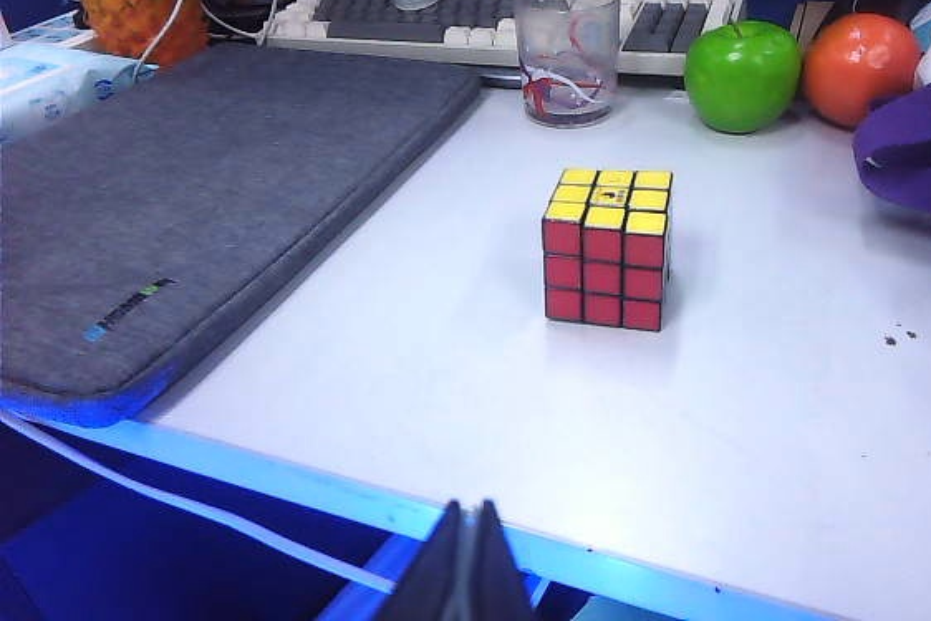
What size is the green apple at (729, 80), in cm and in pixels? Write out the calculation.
True size ≈ 7.6 cm
Opposite edges: (688, 90), (801, 63)
Size in the image = √((801 - 688)² + (90 - 63)²) = 116 px
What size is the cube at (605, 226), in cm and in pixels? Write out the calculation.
True size ≈ 7.7 cm
Opposite edges: (602, 325), (608, 169)
Size in the image = √((608 - 602)² + (325 - 169)²) = 156 px
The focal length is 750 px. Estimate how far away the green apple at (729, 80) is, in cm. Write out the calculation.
Distance = focal length × true size / size in the image = 750 × 7.6 / 116 = 49.1 cm
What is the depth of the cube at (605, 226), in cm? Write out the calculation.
Distance = focal length × true size / size in the image = 750 × 7.7 / 156 = 37.0 cm
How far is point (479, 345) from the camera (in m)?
0.360
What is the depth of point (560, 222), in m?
0.341
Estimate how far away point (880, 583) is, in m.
0.247
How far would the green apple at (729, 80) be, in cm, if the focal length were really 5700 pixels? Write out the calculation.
Distance = focal length × true size / size in the image = 5700 × 7.6 / 116 = 373.4 cm
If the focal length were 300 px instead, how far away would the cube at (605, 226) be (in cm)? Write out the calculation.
Distance = focal length × true size / size in the image = 300 × 7.7 / 156 = 14.8 cm
